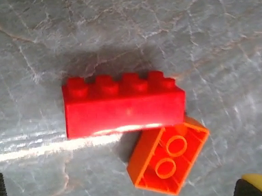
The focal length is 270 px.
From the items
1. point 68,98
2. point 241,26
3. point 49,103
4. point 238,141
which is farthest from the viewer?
point 238,141

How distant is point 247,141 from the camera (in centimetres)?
21.1

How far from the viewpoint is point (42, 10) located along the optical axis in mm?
139

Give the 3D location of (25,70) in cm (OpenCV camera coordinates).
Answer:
(-5.9, -1.6, 14.6)

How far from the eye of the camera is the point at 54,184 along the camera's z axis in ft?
0.577

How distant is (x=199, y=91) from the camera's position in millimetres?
184

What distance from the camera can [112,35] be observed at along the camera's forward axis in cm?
15.4

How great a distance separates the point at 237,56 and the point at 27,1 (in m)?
0.136

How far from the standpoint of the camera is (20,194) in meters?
0.171

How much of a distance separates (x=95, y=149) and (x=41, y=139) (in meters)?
0.035

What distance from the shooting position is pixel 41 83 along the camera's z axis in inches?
5.97

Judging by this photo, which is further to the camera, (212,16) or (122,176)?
(122,176)

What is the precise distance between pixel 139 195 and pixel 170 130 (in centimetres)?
6.3

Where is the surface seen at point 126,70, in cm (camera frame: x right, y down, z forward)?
(-0.3, -1.7, 16.4)

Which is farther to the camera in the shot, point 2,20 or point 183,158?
point 183,158

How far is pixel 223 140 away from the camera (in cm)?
20.4

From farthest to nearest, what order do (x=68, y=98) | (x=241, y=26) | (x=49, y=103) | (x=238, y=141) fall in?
(x=238, y=141) → (x=241, y=26) → (x=49, y=103) → (x=68, y=98)

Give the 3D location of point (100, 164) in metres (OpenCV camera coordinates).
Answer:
(-0.020, 0.044, 0.181)

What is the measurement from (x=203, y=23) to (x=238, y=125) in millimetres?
82

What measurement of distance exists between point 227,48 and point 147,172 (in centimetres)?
9.6

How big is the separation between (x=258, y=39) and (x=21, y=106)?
15.8 cm

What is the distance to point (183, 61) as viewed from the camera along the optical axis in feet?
0.568

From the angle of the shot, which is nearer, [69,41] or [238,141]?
[69,41]
